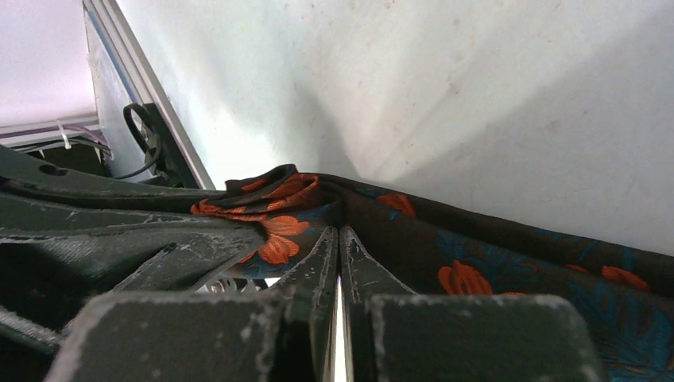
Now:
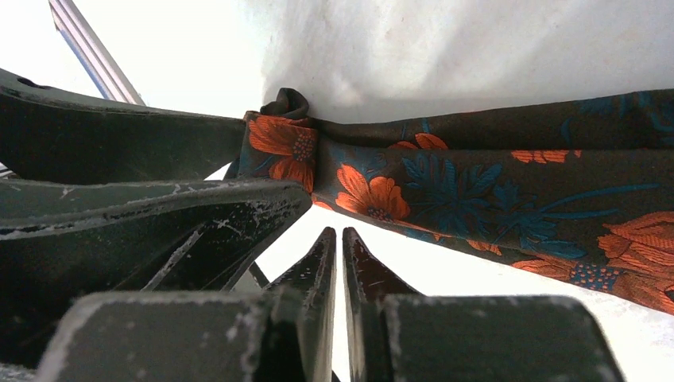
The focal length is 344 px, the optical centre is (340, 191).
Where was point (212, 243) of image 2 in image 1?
moved
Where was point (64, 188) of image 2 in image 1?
moved
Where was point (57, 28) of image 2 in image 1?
[85, 7]
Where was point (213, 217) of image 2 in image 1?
moved
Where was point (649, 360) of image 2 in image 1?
out of view
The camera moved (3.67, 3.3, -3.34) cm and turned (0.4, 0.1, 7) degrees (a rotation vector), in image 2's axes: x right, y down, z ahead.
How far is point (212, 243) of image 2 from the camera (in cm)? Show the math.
Match in image 1: it moved, so can't triangulate
Depth by eye ≈ 10.6 cm
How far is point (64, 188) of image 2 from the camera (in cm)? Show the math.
Match in image 1: it moved, so can't triangulate
Depth by eye ≈ 8.2 cm
